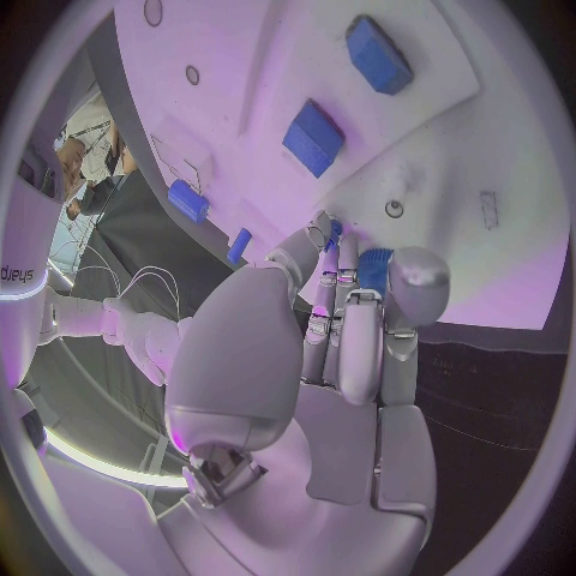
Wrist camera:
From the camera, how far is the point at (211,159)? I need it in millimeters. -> 132 mm
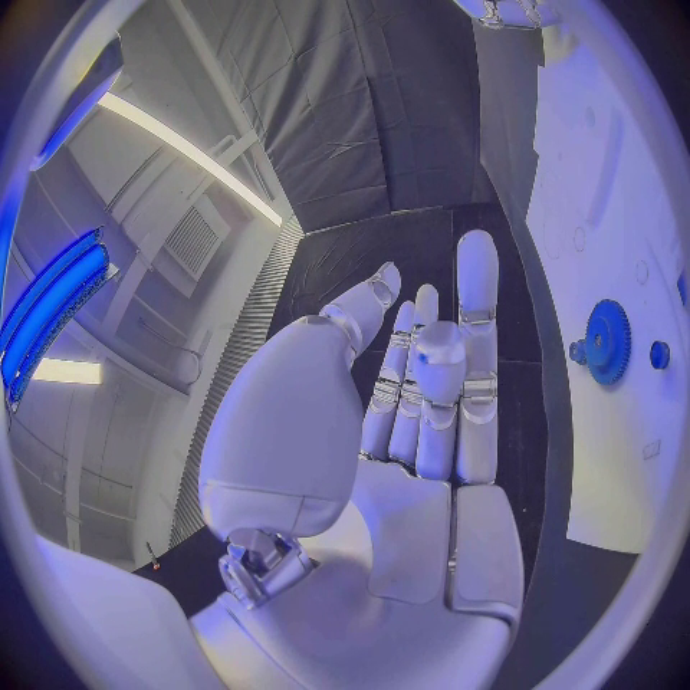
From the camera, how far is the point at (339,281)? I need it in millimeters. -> 1112 mm
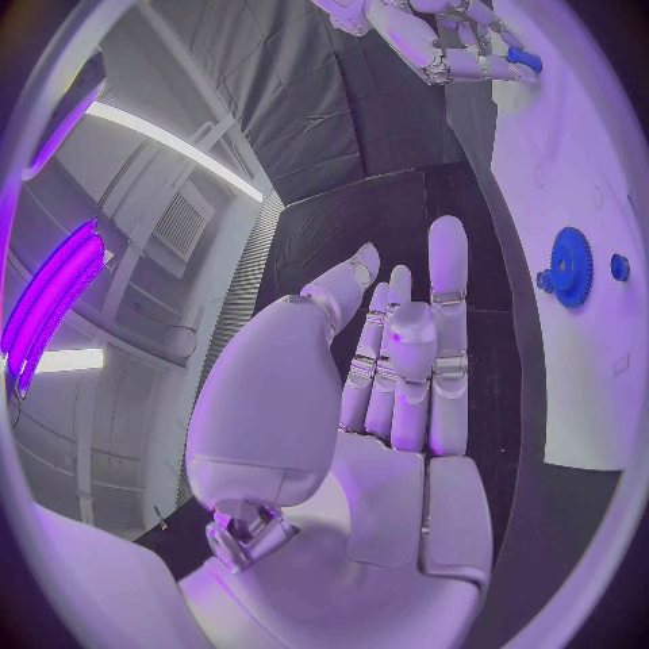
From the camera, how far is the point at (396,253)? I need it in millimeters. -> 840 mm
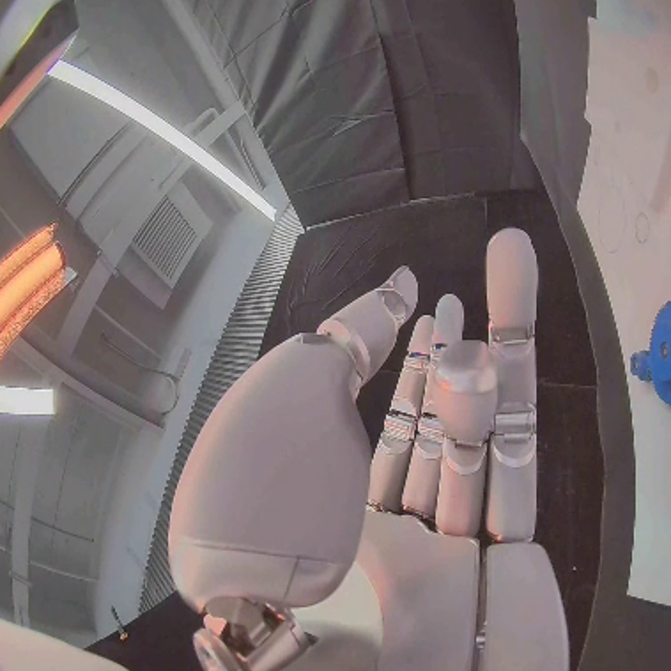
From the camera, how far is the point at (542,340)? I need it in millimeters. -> 621 mm
